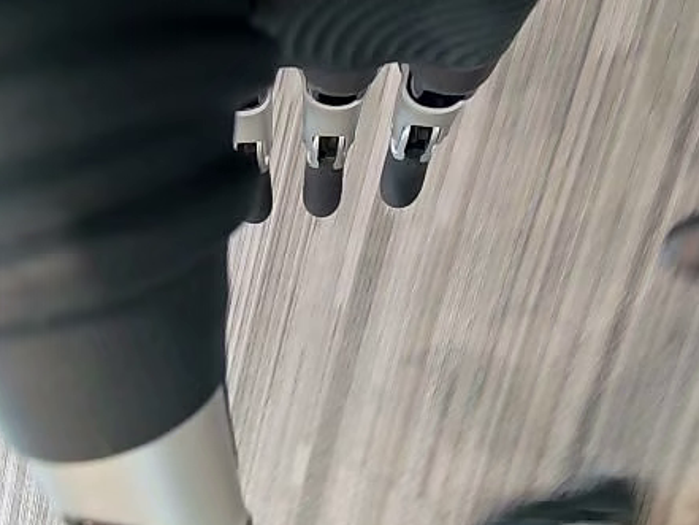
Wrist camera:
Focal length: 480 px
How far back from the lens is the spot at (x=565, y=0) (centimetres)?

It's roughly 55.5 cm from the lens.

How far back from the lens is the spot at (x=138, y=227) (centimetres)?

It's roughly 5.3 cm from the lens.

How far back from the lens is the spot at (x=338, y=46) (centimetres)?

It's roughly 8.3 cm from the lens.

How far back from the lens is the spot at (x=495, y=30) (centimetres)?

It's roughly 9.2 cm from the lens.

How far back from the lens is the spot at (x=607, y=419) (centimetres)?

It's roughly 57.8 cm from the lens.

How far back from the lens is the spot at (x=522, y=121) (centimetres)?

It's roughly 57.8 cm from the lens.

